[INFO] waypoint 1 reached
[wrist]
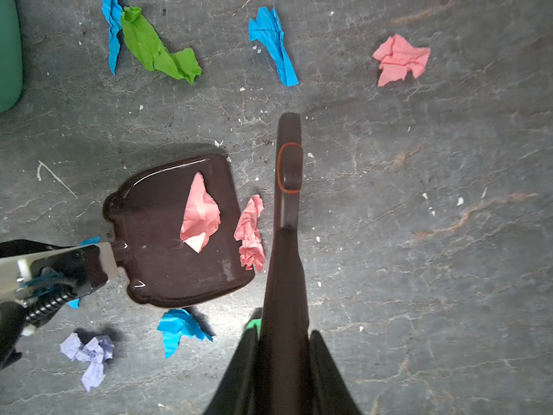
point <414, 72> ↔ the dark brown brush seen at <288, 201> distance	269 mm
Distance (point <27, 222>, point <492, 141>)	632 mm
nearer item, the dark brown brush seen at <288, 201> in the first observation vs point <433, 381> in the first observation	The dark brown brush seen at <288, 201> in the first observation
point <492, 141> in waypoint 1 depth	299 mm
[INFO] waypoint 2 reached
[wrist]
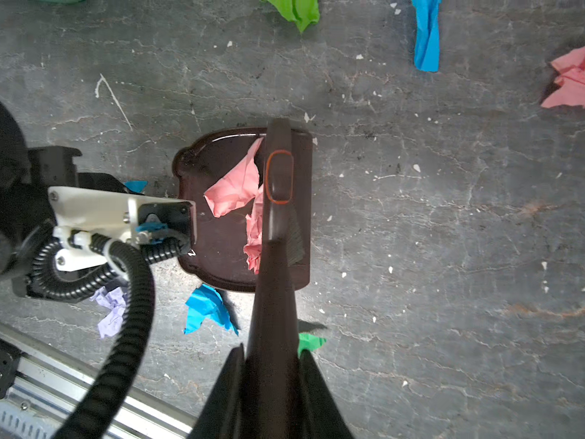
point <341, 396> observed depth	297 mm
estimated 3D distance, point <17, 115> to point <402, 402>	563 mm
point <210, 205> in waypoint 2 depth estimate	254 mm
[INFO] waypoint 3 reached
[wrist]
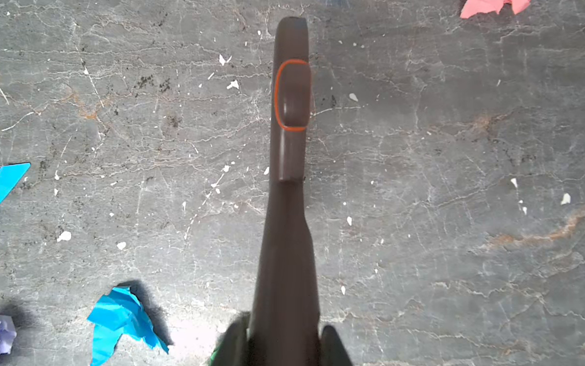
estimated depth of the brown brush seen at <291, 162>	150 mm
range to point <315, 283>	105 mm
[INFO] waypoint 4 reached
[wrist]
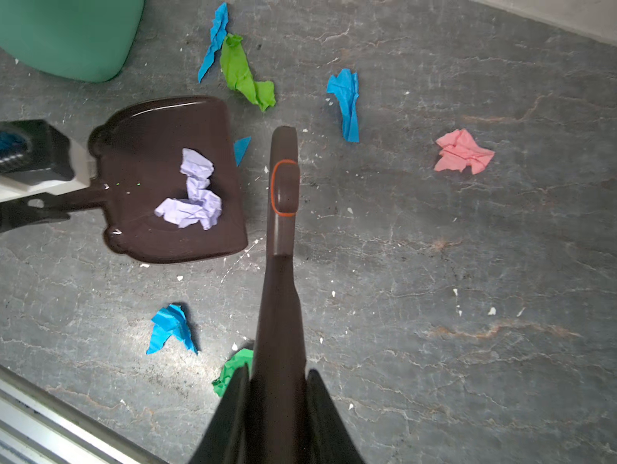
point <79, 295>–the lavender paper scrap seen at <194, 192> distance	227 mm
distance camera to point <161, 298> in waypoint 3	297 mm
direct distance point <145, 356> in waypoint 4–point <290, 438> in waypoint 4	340 mm
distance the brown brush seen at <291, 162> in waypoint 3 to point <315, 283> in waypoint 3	59 mm
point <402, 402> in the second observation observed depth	297 mm
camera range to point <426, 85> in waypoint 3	301 mm
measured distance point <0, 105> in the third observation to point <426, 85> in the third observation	395 mm
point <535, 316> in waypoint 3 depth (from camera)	304 mm
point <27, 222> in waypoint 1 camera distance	324 mm
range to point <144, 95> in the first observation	316 mm
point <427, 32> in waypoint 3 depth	301 mm
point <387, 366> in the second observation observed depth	293 mm
